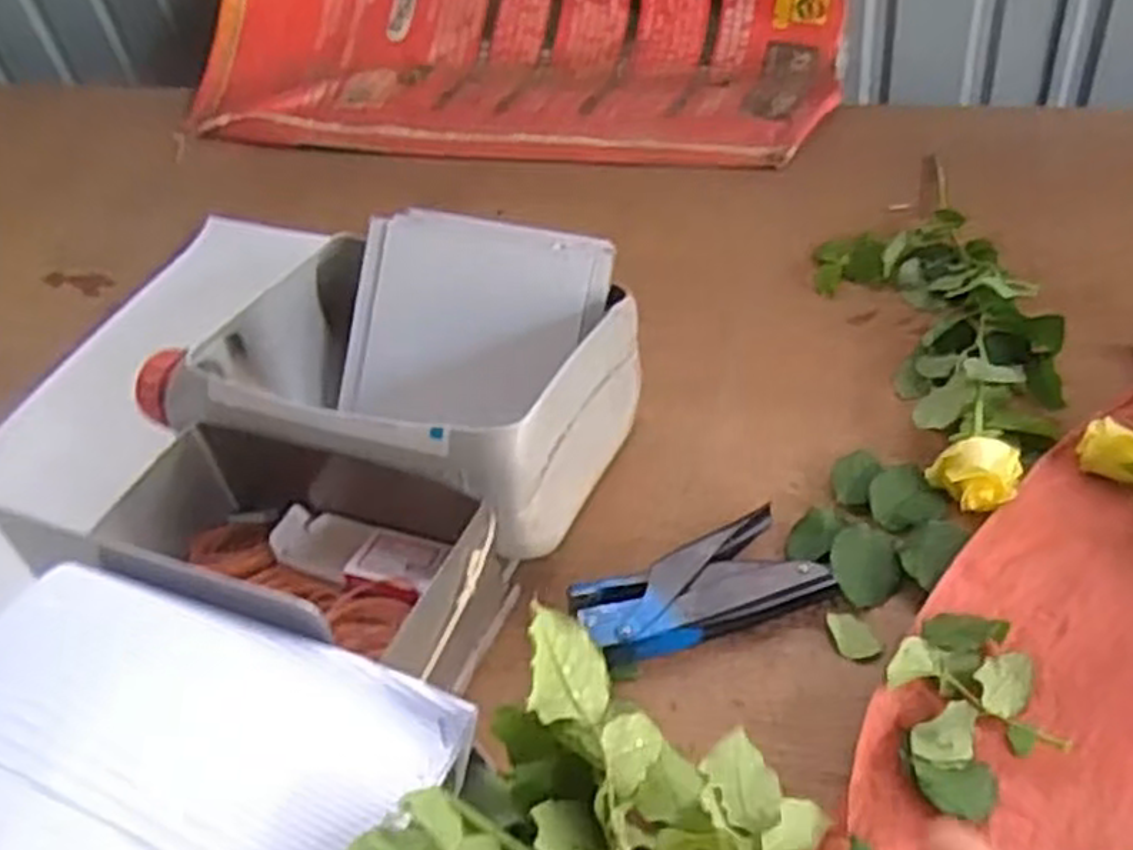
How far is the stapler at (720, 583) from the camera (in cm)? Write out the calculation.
Edge pixels: (605, 656), (824, 563)
Real span ≈ 14.3 cm
Apparent span = √((824 − 605)² + (656 − 563)²) = 238 px
Focal length ≈ 1000 px
Depth = focal length × real span ÷ apparent span = 1000 × 14.3 ÷ 238 = 60.1 cm
